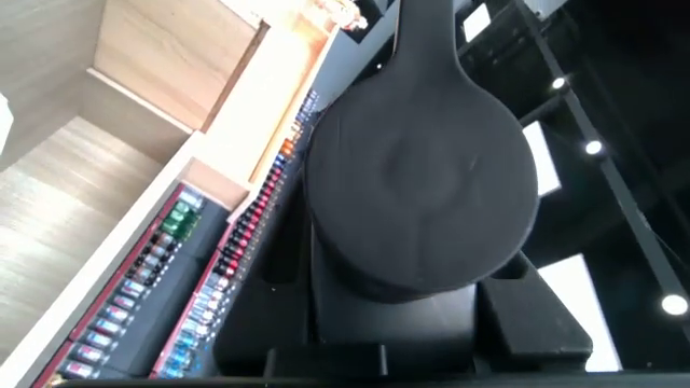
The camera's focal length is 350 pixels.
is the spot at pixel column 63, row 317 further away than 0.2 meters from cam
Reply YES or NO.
YES
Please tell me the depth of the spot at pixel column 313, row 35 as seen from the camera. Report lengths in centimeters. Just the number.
151.3
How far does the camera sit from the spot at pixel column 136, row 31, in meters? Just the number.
0.645
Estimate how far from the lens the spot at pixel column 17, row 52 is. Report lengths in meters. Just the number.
0.496
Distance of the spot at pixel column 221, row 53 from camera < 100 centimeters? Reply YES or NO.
YES
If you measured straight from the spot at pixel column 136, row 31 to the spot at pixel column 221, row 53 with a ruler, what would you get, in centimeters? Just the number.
16.1
